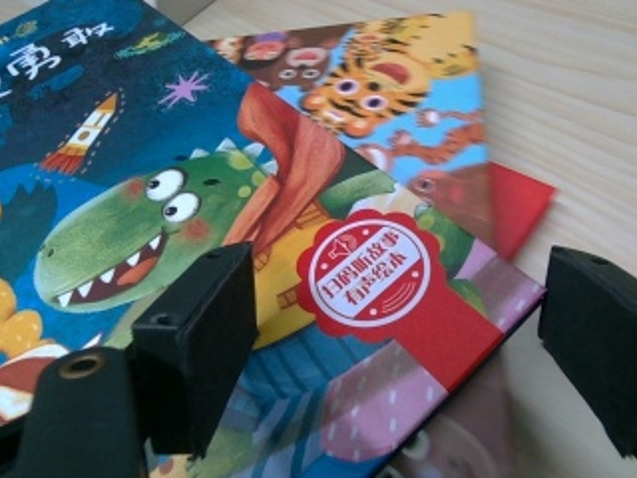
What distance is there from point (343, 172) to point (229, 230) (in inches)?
1.30

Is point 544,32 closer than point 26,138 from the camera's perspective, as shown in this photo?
No

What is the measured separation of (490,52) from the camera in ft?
0.645

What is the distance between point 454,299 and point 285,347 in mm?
36

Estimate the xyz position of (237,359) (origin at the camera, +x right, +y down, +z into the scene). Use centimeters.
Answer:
(-1.5, 2.3, 8.3)

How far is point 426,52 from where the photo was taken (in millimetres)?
163

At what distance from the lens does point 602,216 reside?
13.9 centimetres

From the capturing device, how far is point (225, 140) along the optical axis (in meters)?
0.140

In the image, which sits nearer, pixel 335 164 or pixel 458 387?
pixel 458 387

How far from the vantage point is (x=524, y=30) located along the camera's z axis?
19.9 centimetres

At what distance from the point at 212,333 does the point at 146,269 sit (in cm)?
4.4

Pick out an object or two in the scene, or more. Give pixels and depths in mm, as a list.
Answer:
- red seal [373,269]: 94 mm
- tiger book [403,90]: 153 mm

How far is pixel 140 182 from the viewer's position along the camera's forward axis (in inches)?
5.34

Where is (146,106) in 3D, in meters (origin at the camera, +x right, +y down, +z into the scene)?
(-0.064, -0.050, 0.169)

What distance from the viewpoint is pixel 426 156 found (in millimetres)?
134

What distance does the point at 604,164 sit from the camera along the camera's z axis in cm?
14.9

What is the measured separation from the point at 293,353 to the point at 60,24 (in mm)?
227

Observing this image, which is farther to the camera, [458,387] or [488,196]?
[488,196]
